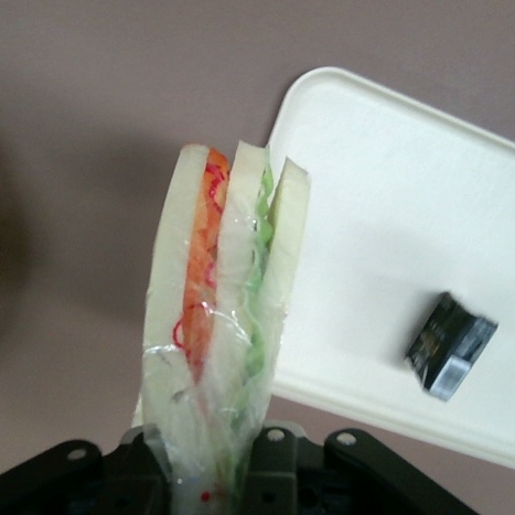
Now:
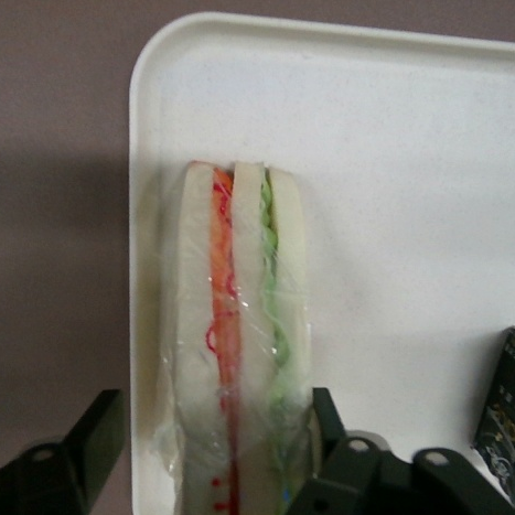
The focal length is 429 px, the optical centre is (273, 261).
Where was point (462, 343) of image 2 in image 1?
[417, 294]
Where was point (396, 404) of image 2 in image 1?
[369, 319]
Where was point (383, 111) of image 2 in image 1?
[412, 148]
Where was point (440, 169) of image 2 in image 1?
[433, 189]
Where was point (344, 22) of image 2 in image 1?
[406, 93]
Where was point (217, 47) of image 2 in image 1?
[334, 86]
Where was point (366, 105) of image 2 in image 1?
[404, 141]
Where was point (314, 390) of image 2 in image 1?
on the gripper
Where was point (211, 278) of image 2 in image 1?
moved
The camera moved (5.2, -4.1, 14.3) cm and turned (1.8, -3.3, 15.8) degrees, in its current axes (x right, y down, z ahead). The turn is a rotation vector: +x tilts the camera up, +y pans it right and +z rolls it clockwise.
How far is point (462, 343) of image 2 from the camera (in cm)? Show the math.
In image 1: (417, 294)
Lens distortion: small
Without the rotation = (417, 294) rotated by (-1.8, 3.3, -15.8) degrees = (451, 263)
Parallax in y = 263 - 343 = -80 px
Pixels from centre = 263 - 261 = 2 px
Depth = (focal length * move down - pixels from centre * move ahead) / parallax = (429 * (-4.1) - 2 * 14.3) / (-80) = (-1758.9 - 28.6) / (-80) = -1787.5 / (-80) = 22.3 cm
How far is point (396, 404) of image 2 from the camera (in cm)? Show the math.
In image 1: (369, 319)
Lens distortion: small
Without the rotation = (369, 319) rotated by (-1.8, 3.3, -15.8) degrees = (410, 301)
Parallax in y = 301 - 404 = -103 px
Pixels from centre = 301 - 261 = 40 px
Depth = (focal length * move down - pixels from centre * move ahead) / parallax = (429 * (-4.1) - 40 * 14.3) / (-103) = (-1758.9 - 572) / (-103) = -2330.9 / (-103) = 22.6 cm
